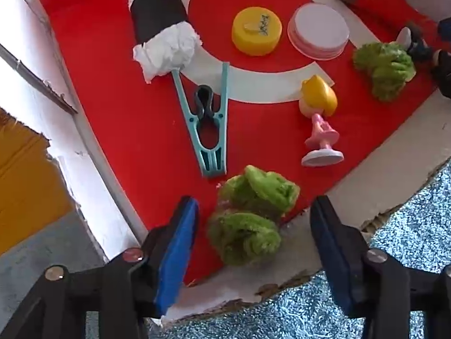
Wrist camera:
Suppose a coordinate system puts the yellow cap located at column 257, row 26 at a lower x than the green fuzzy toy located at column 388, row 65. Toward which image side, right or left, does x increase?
right
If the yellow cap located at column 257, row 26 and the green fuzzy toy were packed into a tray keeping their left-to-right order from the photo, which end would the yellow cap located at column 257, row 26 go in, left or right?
left
